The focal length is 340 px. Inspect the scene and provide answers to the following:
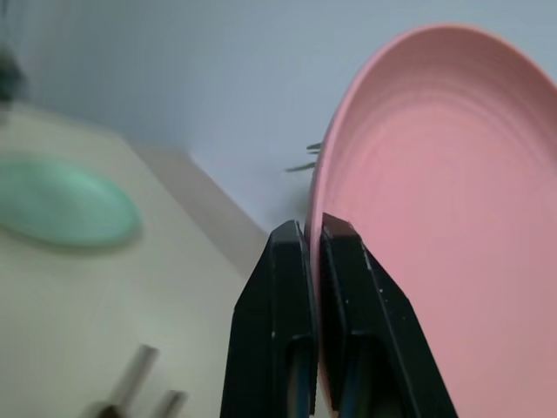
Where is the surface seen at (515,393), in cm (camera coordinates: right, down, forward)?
(9.6, 7.2, 13.6)

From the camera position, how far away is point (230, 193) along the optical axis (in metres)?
0.830

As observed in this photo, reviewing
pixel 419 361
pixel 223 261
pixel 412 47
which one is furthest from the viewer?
pixel 223 261

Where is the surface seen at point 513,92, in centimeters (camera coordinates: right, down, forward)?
(10.8, -5.4, 15.3)

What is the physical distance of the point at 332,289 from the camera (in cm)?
6.9

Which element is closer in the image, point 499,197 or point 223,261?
point 499,197

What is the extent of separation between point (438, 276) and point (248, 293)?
0.302 feet

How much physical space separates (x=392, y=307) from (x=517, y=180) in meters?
0.137

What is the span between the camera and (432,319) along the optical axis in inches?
4.96

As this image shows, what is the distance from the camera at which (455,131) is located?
0.147m

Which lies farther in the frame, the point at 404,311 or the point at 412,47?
the point at 412,47

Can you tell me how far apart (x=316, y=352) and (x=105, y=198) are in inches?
21.32

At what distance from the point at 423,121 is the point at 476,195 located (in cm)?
4.1

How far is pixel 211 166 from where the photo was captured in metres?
0.861

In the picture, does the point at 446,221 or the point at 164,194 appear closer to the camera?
the point at 446,221

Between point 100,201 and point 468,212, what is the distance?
506mm

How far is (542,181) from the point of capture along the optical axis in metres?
0.166

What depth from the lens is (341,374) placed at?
0.065m

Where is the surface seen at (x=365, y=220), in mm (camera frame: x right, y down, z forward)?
(33, 3, 126)

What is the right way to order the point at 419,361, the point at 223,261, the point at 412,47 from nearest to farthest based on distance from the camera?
the point at 419,361
the point at 412,47
the point at 223,261

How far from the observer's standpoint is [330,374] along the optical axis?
7.0 cm

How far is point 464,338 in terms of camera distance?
130 millimetres

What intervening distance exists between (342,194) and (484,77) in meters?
0.088
